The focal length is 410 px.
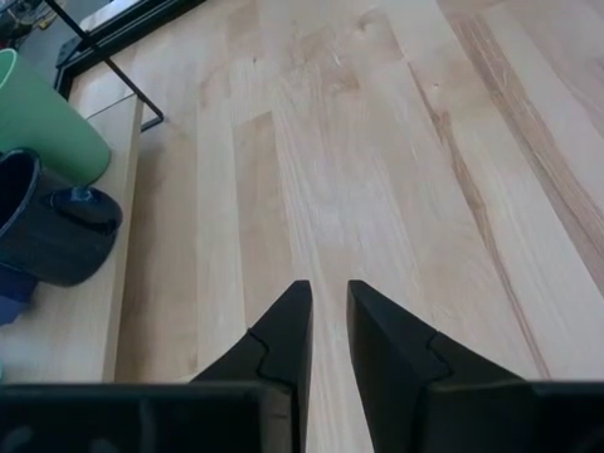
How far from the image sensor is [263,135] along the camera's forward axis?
41.6 centimetres

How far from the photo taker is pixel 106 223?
1.160ft

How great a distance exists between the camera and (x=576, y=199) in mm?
265

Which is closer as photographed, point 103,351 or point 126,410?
point 126,410

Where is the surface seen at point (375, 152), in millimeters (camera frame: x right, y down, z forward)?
(62, -62, 348)

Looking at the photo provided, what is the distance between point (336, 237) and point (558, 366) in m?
0.167

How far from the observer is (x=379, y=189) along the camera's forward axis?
0.330 m

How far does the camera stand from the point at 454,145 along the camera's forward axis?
0.319 metres

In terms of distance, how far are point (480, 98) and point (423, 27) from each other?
11.1 centimetres

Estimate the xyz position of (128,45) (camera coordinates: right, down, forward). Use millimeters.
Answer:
(-276, -288, 641)

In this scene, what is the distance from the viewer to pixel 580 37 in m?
0.317

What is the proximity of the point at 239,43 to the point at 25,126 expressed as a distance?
0.272 metres

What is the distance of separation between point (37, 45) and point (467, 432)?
4.109 metres

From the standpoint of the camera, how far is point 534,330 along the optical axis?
24.1 centimetres

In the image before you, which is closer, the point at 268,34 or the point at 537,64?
the point at 537,64

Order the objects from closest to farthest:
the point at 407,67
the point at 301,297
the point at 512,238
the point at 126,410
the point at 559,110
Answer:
1. the point at 126,410
2. the point at 301,297
3. the point at 512,238
4. the point at 559,110
5. the point at 407,67

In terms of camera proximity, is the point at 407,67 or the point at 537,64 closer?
the point at 537,64

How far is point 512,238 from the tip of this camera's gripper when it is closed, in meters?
0.207

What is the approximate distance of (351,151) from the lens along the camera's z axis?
1.179ft

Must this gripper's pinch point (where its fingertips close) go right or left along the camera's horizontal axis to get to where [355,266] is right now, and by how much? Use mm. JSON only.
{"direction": "right", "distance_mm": 32}

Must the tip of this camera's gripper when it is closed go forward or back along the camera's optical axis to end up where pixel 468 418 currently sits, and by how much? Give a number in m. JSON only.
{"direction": "back", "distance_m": 0.063}

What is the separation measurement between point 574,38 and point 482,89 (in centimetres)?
7.5

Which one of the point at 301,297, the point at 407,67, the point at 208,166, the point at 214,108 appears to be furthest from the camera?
the point at 214,108

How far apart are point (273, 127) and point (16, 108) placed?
225 millimetres

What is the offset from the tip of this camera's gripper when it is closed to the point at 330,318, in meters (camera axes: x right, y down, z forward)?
(0.013, 0.047, 0.187)

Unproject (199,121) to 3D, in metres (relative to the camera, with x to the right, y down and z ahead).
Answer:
(-0.120, -0.122, 0.471)

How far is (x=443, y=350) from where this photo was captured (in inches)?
2.65
